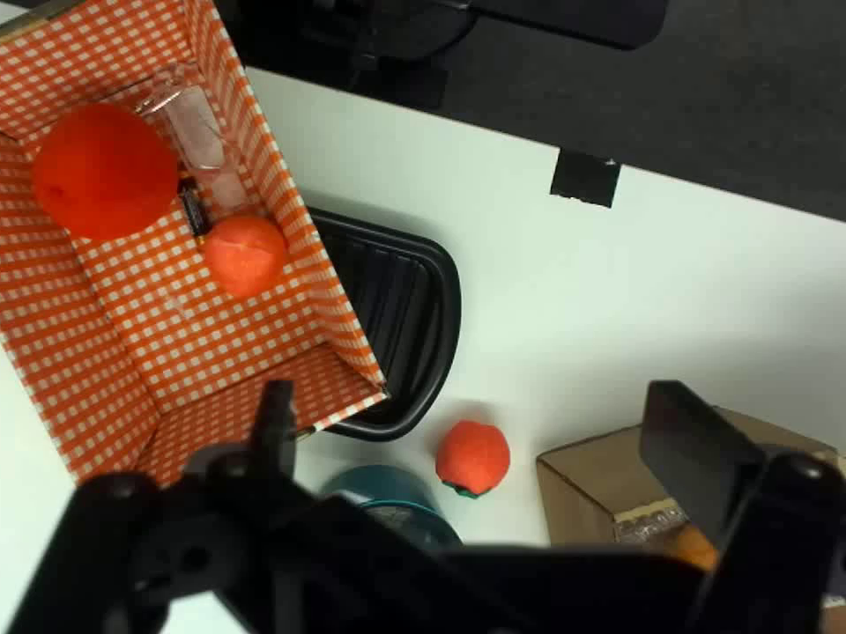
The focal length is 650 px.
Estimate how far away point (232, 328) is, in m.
0.451
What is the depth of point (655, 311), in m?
0.507
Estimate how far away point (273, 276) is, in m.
0.411
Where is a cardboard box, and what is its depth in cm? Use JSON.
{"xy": [599, 487], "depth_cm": 43.9}
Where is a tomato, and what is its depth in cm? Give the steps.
Location: (106, 174)
Edge pixels: (57, 222), (152, 127)
Size in the image = √((152 − 57)² + (222 − 127)²) = 134 px
True size ≈ 8.1 cm
Depth = focal length × true size / size in the image = 650 × 8.1 / 134 = 39.3 cm
